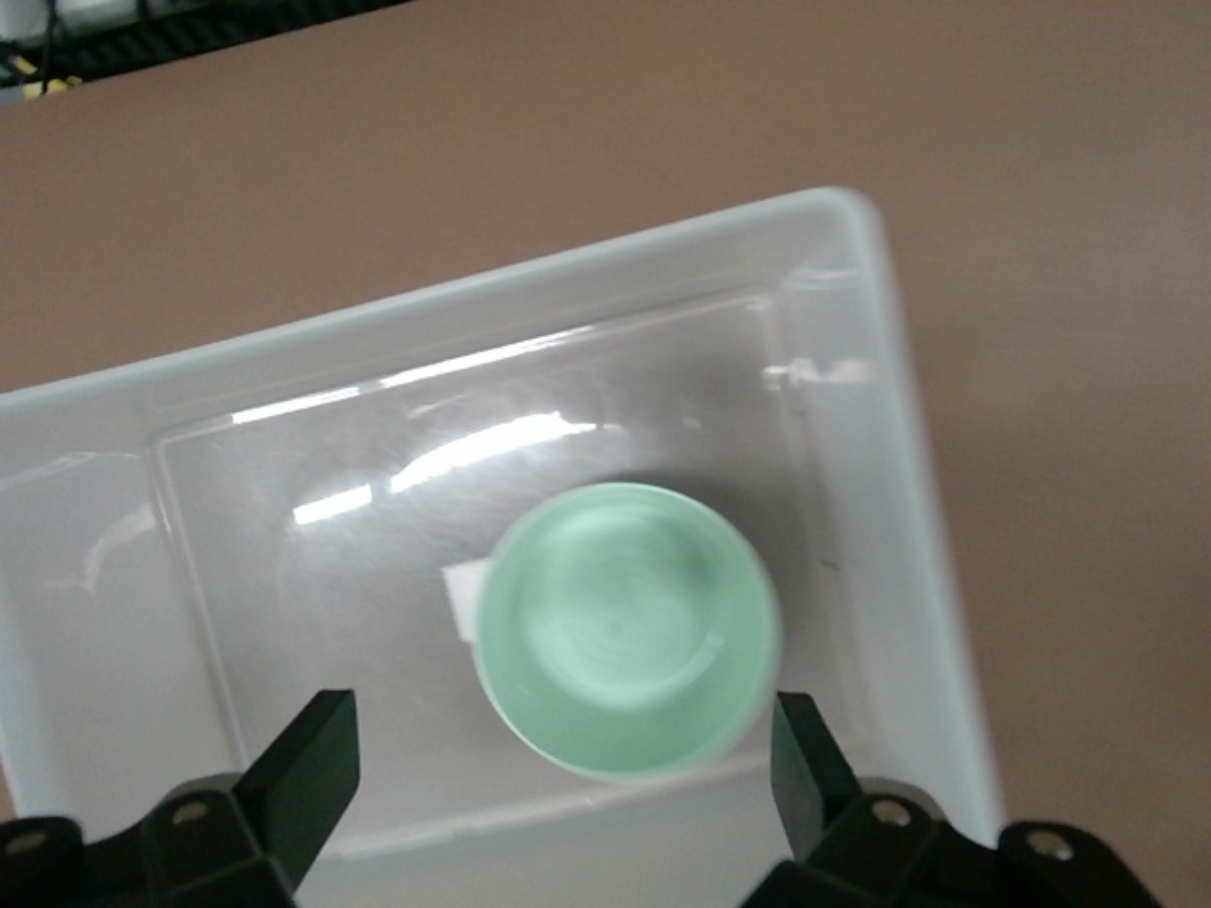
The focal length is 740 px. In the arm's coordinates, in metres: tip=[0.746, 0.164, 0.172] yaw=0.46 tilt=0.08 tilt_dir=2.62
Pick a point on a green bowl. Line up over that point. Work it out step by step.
Green bowl: pixel (627, 630)
Going straight down, the gripper lands at: (607, 588)
Error right in the picture: about 0.008 m
Error up in the picture: about -0.020 m
Picture right, in the arm's axes = (cos(yaw), sin(yaw)) = (cos(0.46), sin(0.46)) = (0.896, 0.444)
Picture up, in the arm's axes = (-sin(yaw), cos(yaw)) = (-0.444, 0.896)
Move = error right * picture right + error up * picture up = 0.008 * (0.896, 0.444) + (-0.020) * (-0.444, 0.896) = (0.016, -0.014) m
Target = tip + move = (0.746, 0.164) + (0.016, -0.014) = (0.762, 0.150) m
Distance to move = sqrt(0.016^2 + (-0.014)^2) = 0.021 m
Already lined up (within 0.02 m)? 0.021 >= 0.02, so no
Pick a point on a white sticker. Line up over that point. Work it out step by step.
White sticker: pixel (460, 598)
Going straight down, the gripper lands at: (607, 588)
Error right in the picture: about -0.069 m
Error up in the picture: about -0.004 m
Picture right, in the arm's axes = (cos(yaw), sin(yaw)) = (cos(0.46), sin(0.46)) = (0.896, 0.444)
Picture up, in the arm's axes = (-sin(yaw), cos(yaw)) = (-0.444, 0.896)
Move = error right * picture right + error up * picture up = -0.069 * (0.896, 0.444) + (-0.004) * (-0.444, 0.896) = (-0.060, -0.034) m
Target = tip + move = (0.746, 0.164) + (-0.060, -0.034) = (0.686, 0.130) m
Distance to move = sqrt((-0.060)^2 + (-0.034)^2) = 0.069 m
Already lined up (within 0.02 m)? 0.069 >= 0.02, so no
